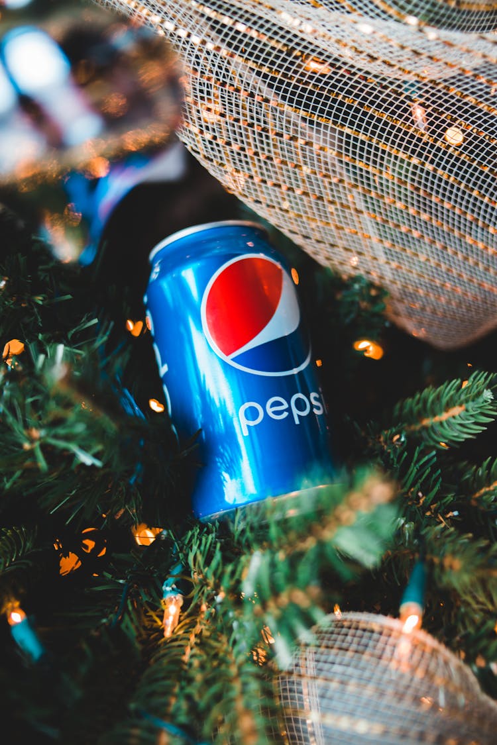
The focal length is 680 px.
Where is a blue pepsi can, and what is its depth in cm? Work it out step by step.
Pixel: (236, 365)
Opposite edges: (203, 225), (270, 495)
Apparent size = √((270 - 203)² + (495 - 225)²) = 278 px
Physical size ≈ 12.4 cm
Distance = focal length · physical size / apparent size = 680 · 12.4 / 278 = 30.3 cm
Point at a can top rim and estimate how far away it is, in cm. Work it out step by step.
Pixel: (201, 228)
Opposite edges: (150, 252), (258, 222)
Apparent size = √((258 - 150)² + (252 - 222)²) = 112 px
Physical size ≈ 5.5 cm
Distance = focal length · physical size / apparent size = 680 · 5.5 / 112 = 33.4 cm
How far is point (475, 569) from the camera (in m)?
0.219
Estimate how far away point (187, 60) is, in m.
0.288
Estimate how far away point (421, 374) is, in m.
0.386
